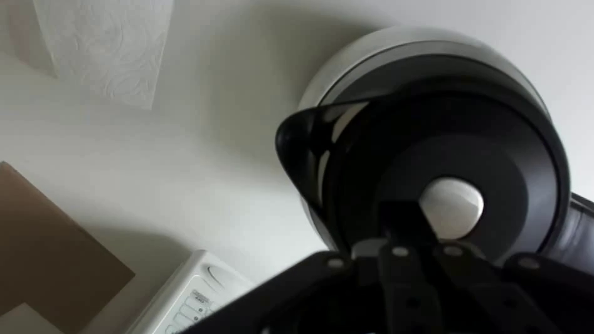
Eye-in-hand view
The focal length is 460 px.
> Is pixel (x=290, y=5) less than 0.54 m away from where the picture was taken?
Yes.
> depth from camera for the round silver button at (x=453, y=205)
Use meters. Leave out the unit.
0.185
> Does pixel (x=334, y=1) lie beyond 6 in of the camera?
Yes.
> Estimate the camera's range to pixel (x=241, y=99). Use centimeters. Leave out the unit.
41.5
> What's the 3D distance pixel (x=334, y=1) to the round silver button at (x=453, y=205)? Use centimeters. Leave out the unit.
25.6
